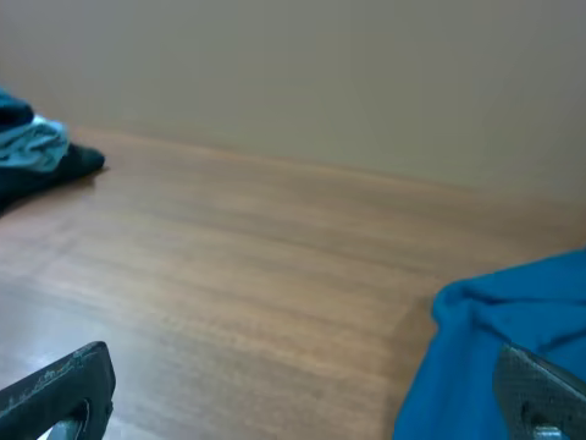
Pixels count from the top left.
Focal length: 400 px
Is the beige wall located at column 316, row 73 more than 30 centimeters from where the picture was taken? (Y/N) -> Y
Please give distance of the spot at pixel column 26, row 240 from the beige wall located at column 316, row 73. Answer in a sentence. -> They're about 41.7 centimeters apart.
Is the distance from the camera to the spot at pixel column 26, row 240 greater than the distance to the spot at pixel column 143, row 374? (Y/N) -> Y
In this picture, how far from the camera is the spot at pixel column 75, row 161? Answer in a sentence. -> It's roughly 56.5 centimeters from the lens.
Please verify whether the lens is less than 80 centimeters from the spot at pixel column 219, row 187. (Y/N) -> Y
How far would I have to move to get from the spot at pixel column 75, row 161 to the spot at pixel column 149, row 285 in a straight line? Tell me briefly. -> Around 29.0 centimeters, point to point.
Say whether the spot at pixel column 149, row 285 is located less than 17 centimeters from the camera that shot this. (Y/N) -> N
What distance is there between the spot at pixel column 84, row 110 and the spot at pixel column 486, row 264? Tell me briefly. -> Straight line: 73.2 centimeters.
